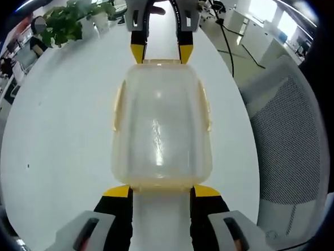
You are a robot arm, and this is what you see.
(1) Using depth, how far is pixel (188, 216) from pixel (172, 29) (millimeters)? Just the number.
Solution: 594
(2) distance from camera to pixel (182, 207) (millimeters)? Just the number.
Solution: 157
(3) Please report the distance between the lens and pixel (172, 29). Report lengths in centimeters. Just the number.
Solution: 38.2
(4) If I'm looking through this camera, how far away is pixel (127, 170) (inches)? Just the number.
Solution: 6.4
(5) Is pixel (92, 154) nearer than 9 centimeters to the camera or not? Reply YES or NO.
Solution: NO.
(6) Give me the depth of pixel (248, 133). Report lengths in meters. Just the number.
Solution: 0.213
